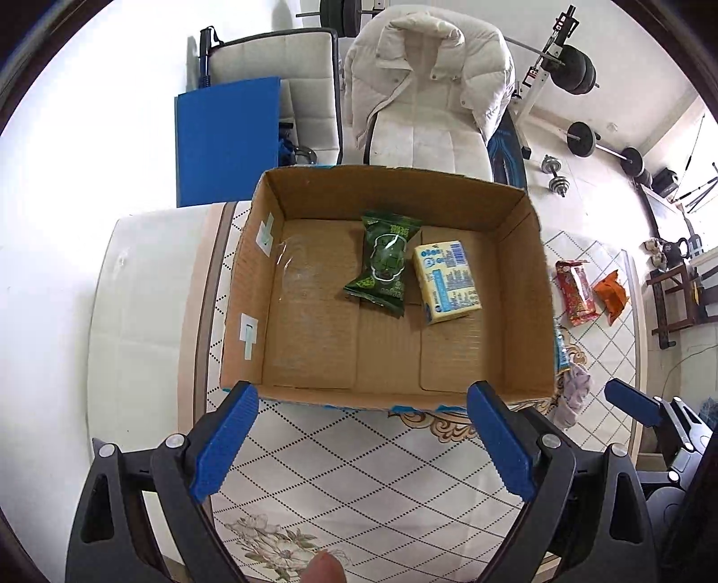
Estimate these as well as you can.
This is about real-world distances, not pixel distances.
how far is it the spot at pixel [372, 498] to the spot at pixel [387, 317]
about 24.5 centimetres
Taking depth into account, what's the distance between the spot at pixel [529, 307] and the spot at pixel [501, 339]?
about 7.1 centimetres
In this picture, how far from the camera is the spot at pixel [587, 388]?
about 28.4 centimetres
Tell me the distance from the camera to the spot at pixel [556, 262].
about 37.5 centimetres
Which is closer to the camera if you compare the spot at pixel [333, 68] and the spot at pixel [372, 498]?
the spot at pixel [372, 498]
